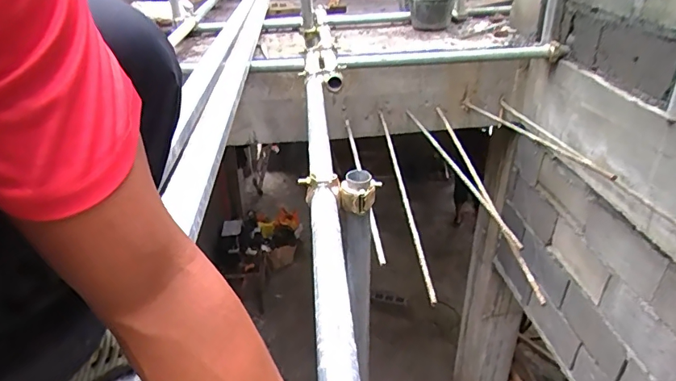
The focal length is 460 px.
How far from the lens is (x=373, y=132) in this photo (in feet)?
9.165

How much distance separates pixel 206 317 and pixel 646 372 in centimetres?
212.4

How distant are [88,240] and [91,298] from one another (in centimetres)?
5.3

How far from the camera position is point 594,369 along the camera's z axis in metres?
2.235

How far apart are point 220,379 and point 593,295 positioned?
7.794ft

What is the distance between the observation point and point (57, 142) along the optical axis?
9.42 inches

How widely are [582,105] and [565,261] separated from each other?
853 mm

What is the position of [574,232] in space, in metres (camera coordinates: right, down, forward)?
(1.189, 0.209, 2.305)

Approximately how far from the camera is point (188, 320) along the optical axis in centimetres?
30.7

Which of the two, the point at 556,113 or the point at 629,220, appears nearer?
the point at 629,220

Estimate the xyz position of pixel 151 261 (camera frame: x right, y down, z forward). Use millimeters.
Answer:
(-115, 43, 283)

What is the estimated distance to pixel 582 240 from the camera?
2227 mm

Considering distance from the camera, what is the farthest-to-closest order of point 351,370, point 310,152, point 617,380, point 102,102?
point 617,380 → point 310,152 → point 351,370 → point 102,102

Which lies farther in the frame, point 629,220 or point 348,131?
point 348,131

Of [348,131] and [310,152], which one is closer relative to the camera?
[310,152]

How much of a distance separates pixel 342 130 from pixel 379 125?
0.254 meters

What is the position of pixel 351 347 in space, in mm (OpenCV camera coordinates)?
(16, 187, 547)

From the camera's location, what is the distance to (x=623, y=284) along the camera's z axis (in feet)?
6.538

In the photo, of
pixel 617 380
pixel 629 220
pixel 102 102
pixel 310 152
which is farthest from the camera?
pixel 617 380

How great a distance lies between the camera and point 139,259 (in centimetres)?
27.6

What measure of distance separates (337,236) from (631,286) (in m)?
1.762

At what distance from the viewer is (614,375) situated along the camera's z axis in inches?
82.33

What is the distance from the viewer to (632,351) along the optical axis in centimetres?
192.9
